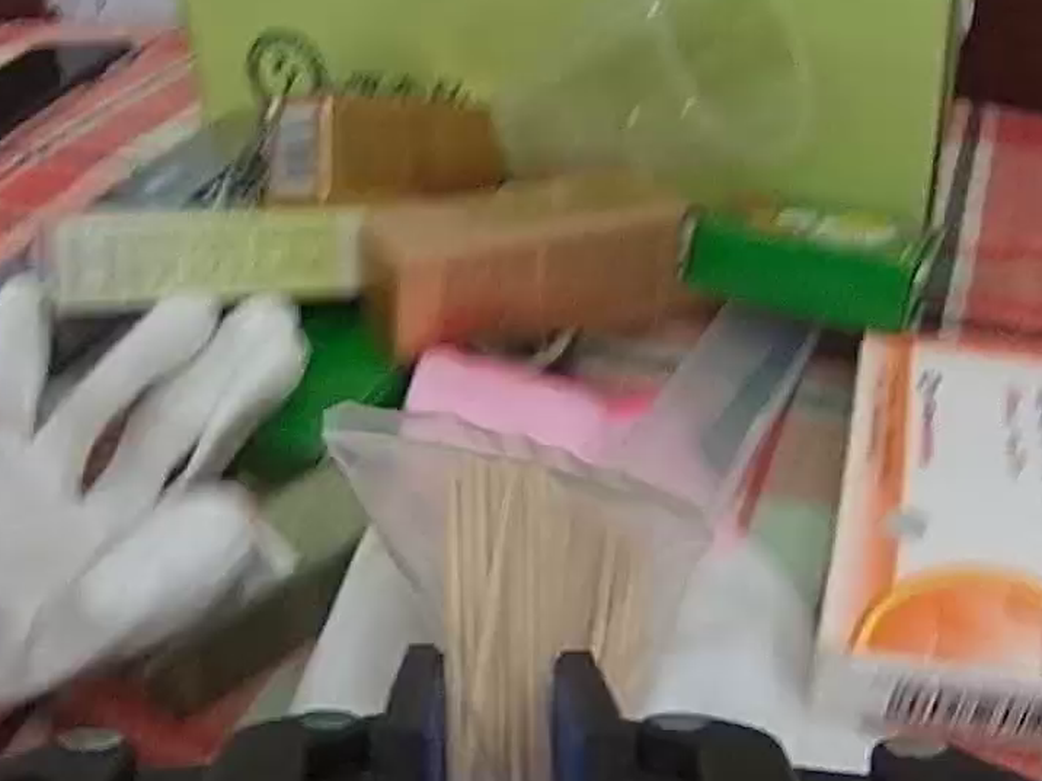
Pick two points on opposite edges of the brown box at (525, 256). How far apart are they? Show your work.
Physical size ≈ 3.8 cm
Edge pixels: (516, 185), (536, 335)
Size in the image = √((536 - 516)² + (335 - 185)²) = 151 px
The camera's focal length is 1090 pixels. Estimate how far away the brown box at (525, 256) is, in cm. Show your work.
Distance from the camera = focal length · physical size / size in the image = 1090 · 3.8 / 151 = 27.4 cm
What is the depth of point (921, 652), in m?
0.185
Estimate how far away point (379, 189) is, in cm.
30.7
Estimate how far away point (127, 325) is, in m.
0.245
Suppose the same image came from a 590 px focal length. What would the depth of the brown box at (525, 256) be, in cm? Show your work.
Distance from the camera = focal length · physical size / size in the image = 590 · 3.8 / 151 = 14.8 cm
